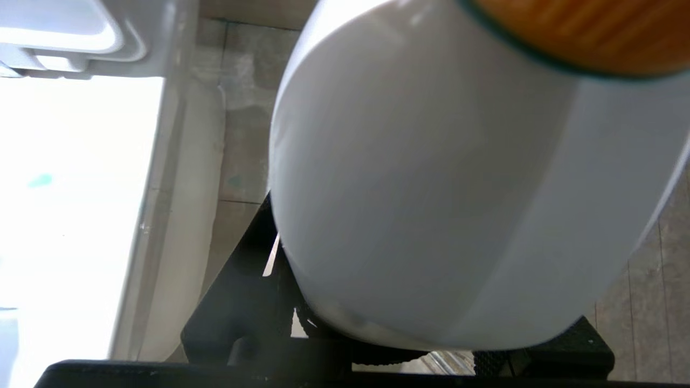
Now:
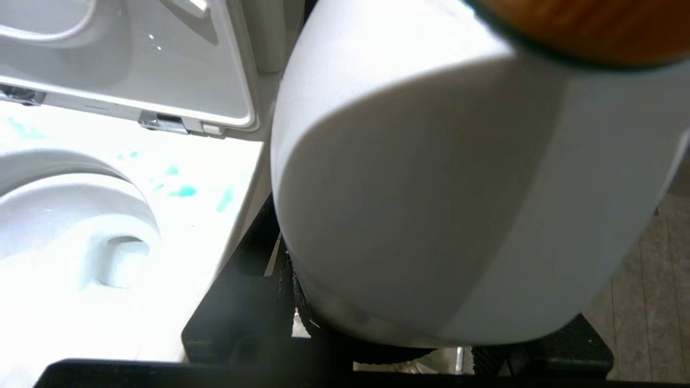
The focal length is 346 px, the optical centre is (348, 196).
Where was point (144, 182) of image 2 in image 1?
out of view
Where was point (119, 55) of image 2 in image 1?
out of view
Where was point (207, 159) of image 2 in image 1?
[67, 118]
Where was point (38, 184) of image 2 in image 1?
out of view
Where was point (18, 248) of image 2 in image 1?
out of view
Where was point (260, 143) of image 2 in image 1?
[159, 79]
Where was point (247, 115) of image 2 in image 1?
[103, 26]
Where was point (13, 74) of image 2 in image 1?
out of view
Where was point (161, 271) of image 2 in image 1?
[21, 317]
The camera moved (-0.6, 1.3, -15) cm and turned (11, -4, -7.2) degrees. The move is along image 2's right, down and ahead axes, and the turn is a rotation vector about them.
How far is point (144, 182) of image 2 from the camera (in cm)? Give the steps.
In image 1: out of view, so can't triangulate
Estimated depth ≈ 39.1 cm
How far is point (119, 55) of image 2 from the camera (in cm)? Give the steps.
In image 1: out of view, so can't triangulate
Estimated depth ≈ 31.1 cm
